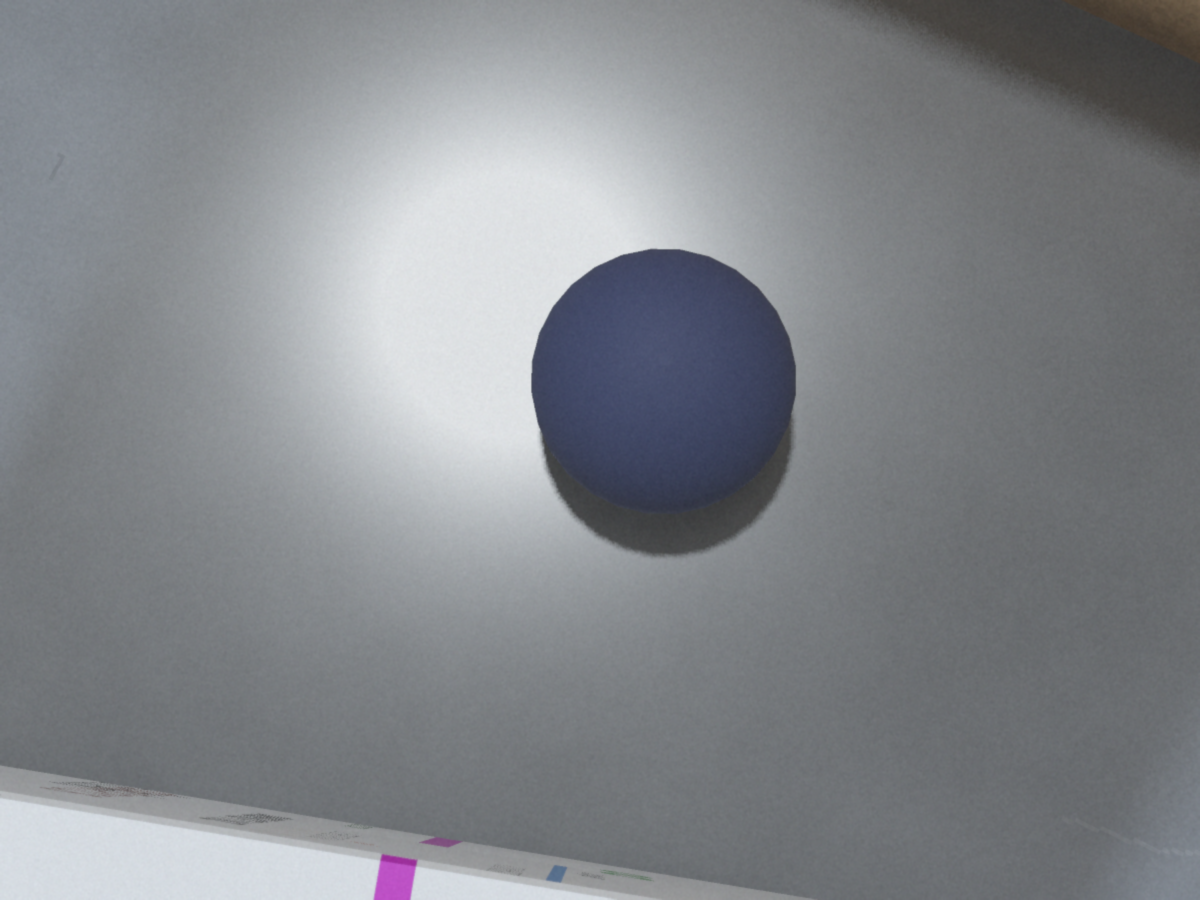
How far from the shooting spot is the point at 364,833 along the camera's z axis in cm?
34.4

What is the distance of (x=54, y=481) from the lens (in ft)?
1.273

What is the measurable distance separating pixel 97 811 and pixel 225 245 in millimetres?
131

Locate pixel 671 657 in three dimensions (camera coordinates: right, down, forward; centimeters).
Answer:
(1.1, 3.2, 38.4)

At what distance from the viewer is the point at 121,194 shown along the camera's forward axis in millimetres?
394

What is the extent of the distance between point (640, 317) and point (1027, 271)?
7.5 centimetres

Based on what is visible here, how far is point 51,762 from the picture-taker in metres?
0.382

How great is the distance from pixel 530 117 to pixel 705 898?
142 millimetres

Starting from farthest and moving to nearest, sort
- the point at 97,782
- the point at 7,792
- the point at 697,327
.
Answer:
the point at 97,782
the point at 697,327
the point at 7,792

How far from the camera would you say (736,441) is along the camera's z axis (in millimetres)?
356

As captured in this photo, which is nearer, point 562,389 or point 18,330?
point 562,389

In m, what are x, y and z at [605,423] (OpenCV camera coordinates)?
(0.001, -0.004, 0.353)

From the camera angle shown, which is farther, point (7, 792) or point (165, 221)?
point (165, 221)

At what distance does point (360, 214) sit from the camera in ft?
1.292

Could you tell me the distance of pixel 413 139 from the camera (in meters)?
0.396

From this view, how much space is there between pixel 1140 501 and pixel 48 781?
0.172 m

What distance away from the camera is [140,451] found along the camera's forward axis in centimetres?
38.9

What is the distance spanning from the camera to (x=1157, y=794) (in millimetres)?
381

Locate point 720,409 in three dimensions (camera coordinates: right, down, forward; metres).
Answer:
(0.017, -0.006, 0.352)

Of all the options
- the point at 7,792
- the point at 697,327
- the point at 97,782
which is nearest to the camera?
the point at 7,792

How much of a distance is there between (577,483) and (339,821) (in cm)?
6.4

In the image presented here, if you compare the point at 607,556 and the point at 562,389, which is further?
the point at 607,556

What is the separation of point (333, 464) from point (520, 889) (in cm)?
12.0
